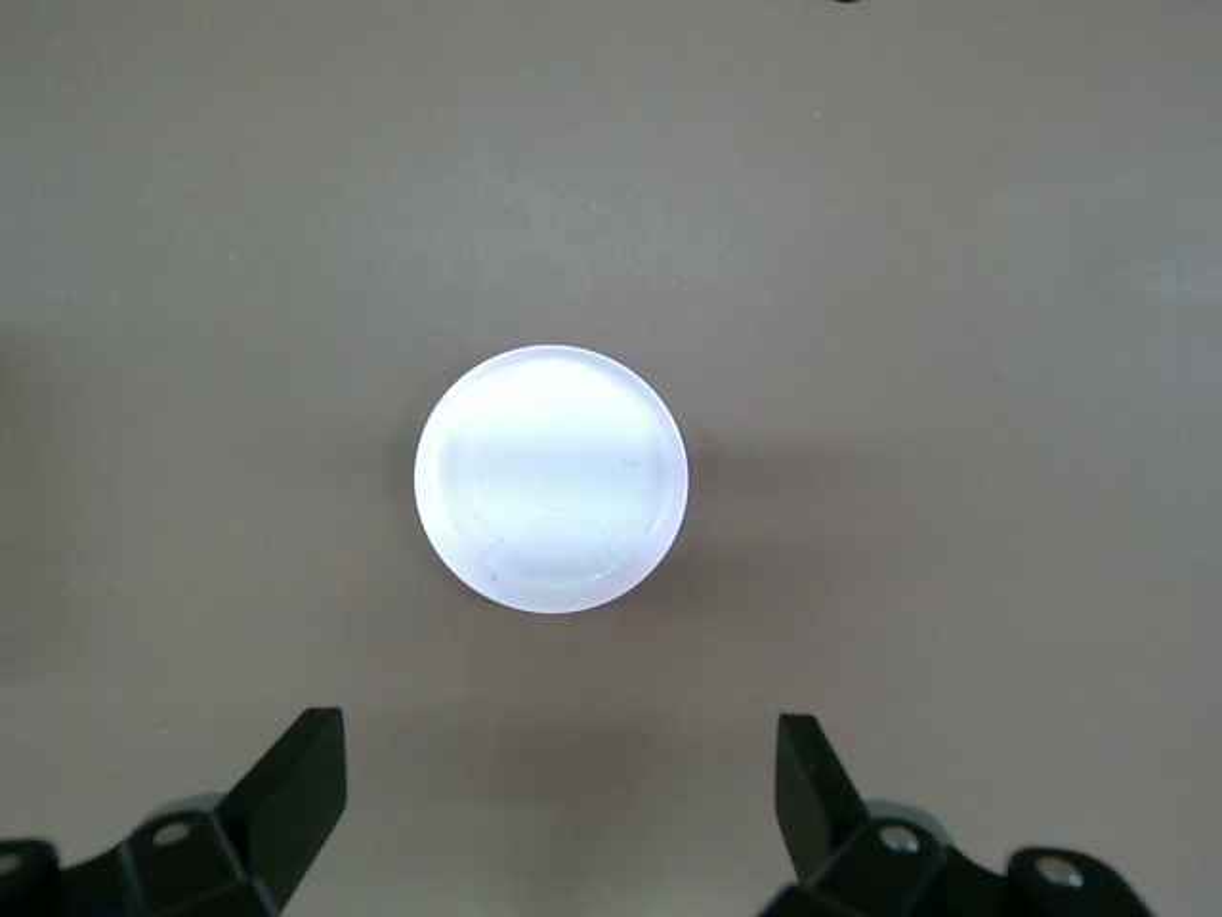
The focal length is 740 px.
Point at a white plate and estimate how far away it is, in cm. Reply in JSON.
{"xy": [548, 457], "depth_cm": 50.9}
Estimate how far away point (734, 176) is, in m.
0.48
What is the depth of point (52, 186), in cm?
47.3
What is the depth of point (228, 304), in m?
0.49
